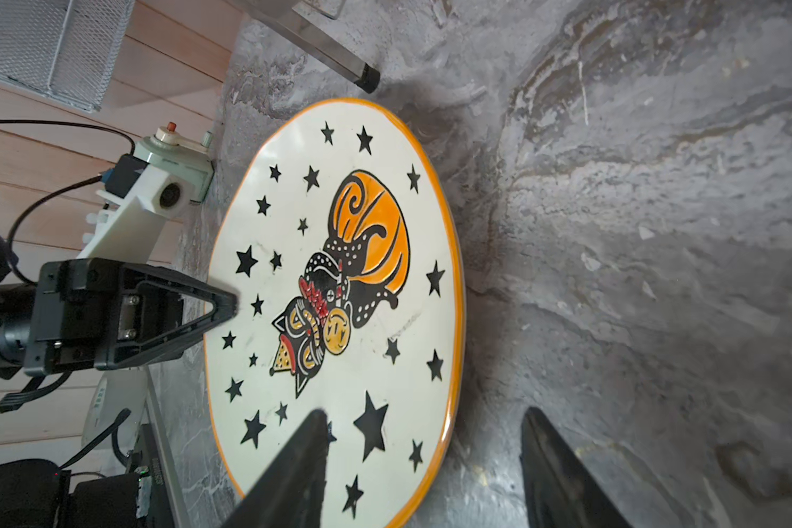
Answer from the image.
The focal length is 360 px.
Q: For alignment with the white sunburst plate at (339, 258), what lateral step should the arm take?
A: The off-center distance of the white sunburst plate from the gripper centerline is 4.6 centimeters left.
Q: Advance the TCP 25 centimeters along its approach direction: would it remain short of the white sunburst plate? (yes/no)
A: no
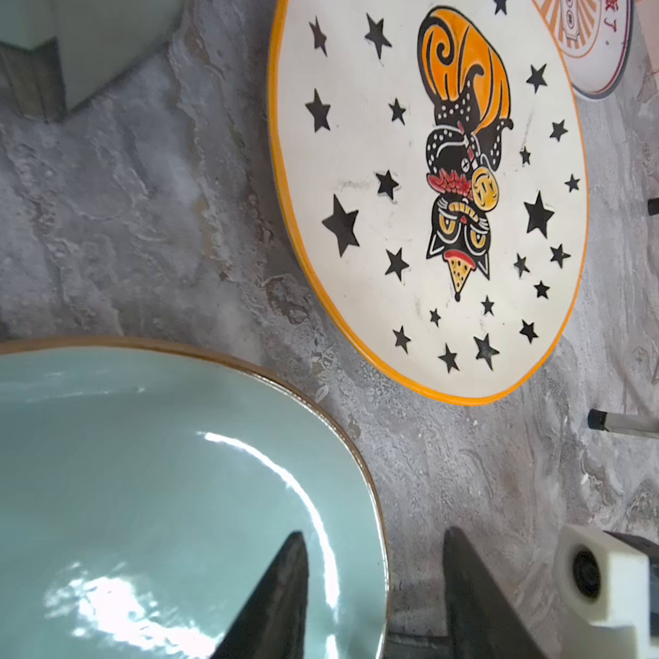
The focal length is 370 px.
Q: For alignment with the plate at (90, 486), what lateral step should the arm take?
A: The off-center distance of the plate at (90, 486) from the gripper centerline is 8.3 centimeters left.
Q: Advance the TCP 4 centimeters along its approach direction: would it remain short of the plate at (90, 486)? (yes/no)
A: no
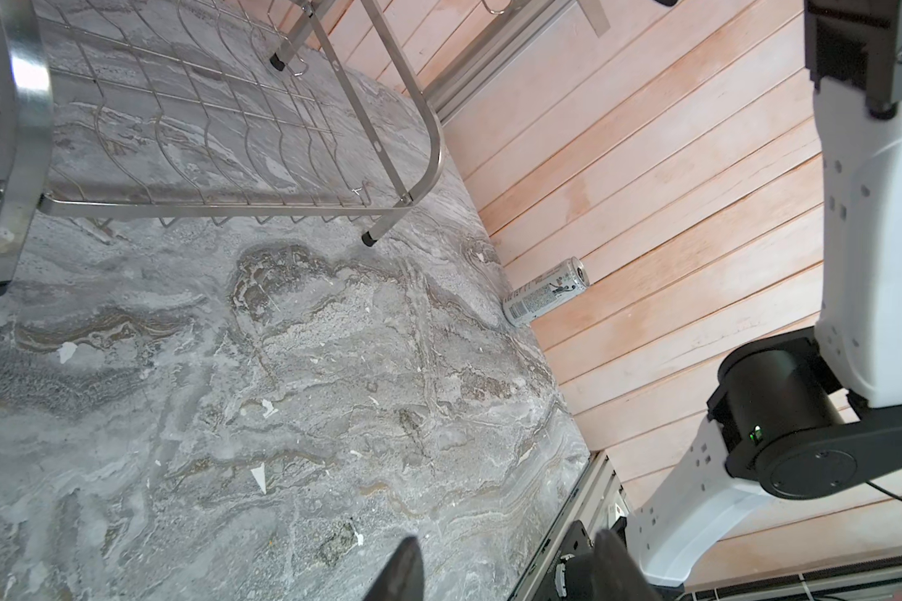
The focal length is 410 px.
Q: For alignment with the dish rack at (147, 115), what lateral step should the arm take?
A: The off-center distance of the dish rack at (147, 115) from the gripper centerline is 29.6 centimeters left.
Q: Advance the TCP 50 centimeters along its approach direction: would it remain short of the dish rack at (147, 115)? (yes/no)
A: no
